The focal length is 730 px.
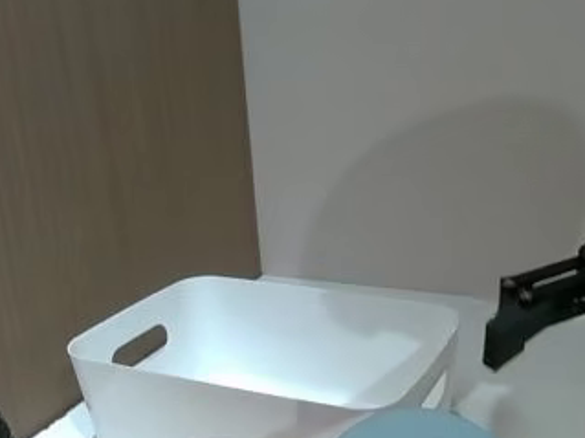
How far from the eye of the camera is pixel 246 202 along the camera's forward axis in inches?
41.01

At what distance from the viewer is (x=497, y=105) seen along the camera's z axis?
0.88 m

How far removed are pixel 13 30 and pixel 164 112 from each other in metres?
0.22

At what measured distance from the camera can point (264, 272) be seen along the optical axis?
1083 millimetres

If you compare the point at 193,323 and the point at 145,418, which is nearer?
the point at 145,418

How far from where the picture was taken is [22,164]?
0.68m

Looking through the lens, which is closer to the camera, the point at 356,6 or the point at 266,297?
the point at 266,297

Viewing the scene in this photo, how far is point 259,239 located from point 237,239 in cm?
5.8

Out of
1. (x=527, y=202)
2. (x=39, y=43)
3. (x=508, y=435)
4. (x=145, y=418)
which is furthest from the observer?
(x=527, y=202)

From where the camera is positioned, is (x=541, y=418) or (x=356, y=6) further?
(x=356, y=6)

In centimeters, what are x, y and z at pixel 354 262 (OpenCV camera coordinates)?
(8.9, 6.2, 101.8)

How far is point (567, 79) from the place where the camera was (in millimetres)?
841

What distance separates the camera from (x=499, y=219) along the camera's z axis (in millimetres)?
918

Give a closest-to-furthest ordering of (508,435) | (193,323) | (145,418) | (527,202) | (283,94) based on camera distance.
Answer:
1. (145,418)
2. (508,435)
3. (193,323)
4. (527,202)
5. (283,94)

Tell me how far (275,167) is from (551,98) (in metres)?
0.38

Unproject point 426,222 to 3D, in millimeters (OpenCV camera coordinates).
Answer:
(180, 5, 960)

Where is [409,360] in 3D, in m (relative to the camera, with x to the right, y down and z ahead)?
(0.114, 0.137, 0.688)

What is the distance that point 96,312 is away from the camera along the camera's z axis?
2.549ft

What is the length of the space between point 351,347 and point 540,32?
439 millimetres

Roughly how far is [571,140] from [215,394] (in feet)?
1.83

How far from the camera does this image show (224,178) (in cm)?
98.4

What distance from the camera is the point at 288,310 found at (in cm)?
72.9

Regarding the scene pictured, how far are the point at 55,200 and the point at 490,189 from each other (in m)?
0.51
